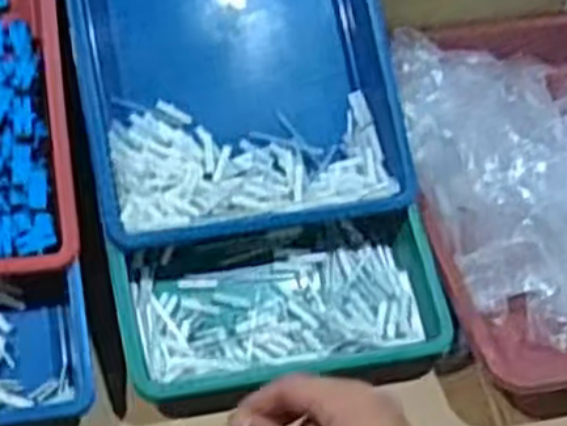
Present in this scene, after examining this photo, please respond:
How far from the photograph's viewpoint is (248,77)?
0.755 meters

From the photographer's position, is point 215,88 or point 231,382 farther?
point 215,88

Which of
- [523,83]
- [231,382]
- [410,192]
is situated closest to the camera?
[231,382]

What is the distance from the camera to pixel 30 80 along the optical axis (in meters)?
0.684

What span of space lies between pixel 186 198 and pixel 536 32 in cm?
37.3

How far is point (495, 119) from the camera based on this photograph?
31.23 inches

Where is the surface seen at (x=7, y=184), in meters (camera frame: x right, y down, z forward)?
(-0.199, -0.021, 0.670)

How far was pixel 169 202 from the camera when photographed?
0.694 m

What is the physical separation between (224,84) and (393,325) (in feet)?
0.744

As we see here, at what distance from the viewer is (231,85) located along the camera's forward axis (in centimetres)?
74.7

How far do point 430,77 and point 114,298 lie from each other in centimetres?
32.7

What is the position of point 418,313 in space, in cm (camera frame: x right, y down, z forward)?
(10.0, 7.6, 72.2)

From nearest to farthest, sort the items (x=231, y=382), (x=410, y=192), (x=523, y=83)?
(x=231, y=382) → (x=410, y=192) → (x=523, y=83)

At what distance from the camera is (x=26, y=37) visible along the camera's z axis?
70.4 cm

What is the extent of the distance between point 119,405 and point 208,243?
0.449 feet

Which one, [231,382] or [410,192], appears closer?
[231,382]

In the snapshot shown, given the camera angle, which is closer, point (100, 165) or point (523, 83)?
point (100, 165)

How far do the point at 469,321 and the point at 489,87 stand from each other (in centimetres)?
23.2

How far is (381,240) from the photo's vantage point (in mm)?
746

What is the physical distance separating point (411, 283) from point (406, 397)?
0.085 metres

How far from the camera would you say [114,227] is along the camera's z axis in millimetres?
672

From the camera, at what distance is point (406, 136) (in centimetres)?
74.2

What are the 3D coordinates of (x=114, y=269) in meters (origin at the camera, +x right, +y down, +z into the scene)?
(-0.121, 0.040, 0.670)
